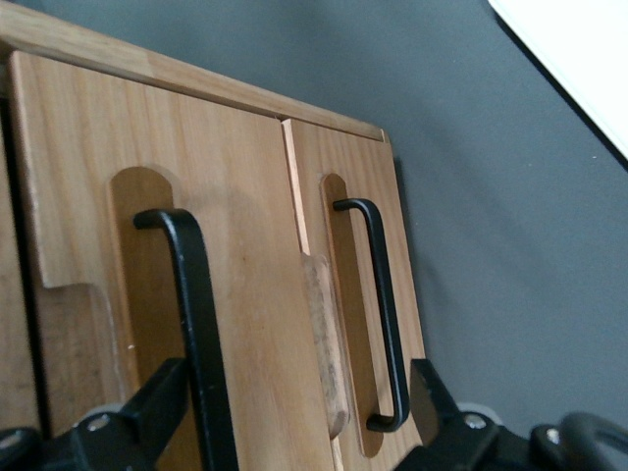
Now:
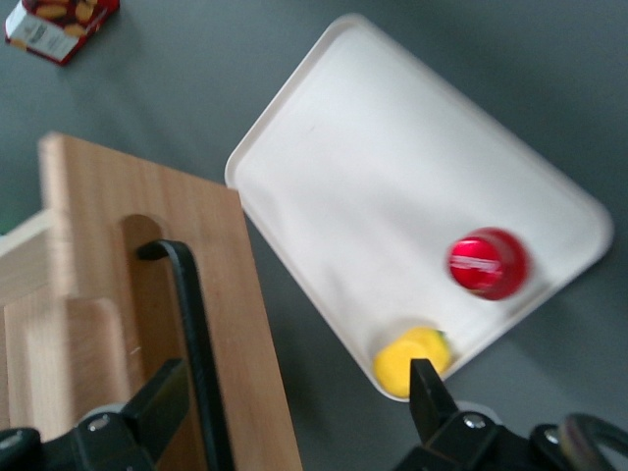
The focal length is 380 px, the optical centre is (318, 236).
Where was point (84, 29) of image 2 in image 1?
out of view
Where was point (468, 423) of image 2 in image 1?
on the gripper
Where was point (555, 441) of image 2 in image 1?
on the gripper
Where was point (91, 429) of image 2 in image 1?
on the gripper
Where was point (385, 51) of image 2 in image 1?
out of view
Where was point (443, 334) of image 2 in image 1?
out of view
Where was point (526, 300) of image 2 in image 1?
out of view
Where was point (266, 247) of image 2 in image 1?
[564, 102]
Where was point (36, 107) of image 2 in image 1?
out of view
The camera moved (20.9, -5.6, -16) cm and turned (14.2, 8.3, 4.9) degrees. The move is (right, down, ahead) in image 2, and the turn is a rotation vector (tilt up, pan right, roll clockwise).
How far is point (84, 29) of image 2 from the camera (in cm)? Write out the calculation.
Match in image 1: out of view, so can't triangulate
Depth by eye ≈ 70.4 cm
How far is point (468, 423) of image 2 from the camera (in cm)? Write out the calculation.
Match in image 1: it moves with the camera, so can't triangulate
Depth by eye ≈ 9.4 cm
